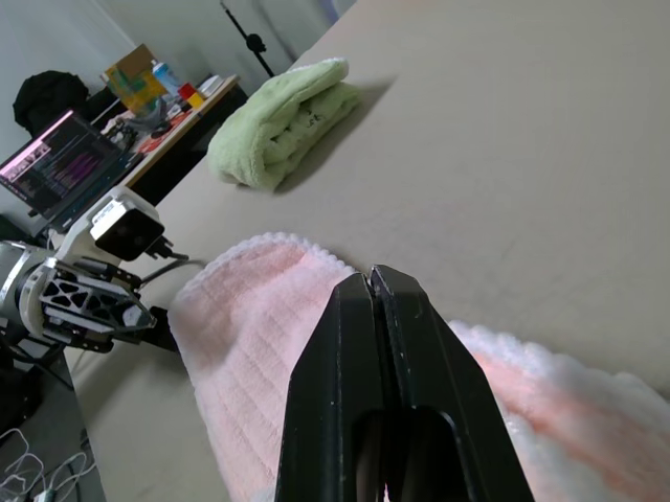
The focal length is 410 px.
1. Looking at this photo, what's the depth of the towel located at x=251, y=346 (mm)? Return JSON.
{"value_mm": 243}
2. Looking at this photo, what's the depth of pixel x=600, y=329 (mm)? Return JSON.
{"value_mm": 153}
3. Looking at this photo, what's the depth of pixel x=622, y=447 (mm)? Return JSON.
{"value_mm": 109}
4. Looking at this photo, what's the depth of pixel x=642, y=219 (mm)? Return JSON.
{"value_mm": 174}
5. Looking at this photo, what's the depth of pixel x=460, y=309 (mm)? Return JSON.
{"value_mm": 193}
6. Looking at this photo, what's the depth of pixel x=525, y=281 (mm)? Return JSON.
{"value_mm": 185}
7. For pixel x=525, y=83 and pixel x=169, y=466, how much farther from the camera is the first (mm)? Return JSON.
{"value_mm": 51}
